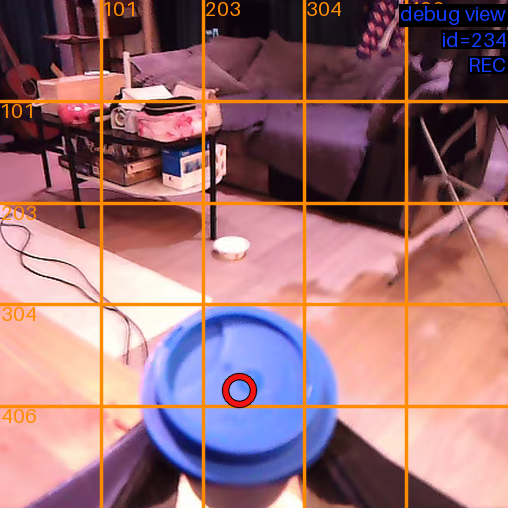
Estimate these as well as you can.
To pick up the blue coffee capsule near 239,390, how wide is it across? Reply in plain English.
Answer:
Maybe 3.6 cm.
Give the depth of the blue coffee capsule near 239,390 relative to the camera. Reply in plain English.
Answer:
Depth: 9.6 cm.
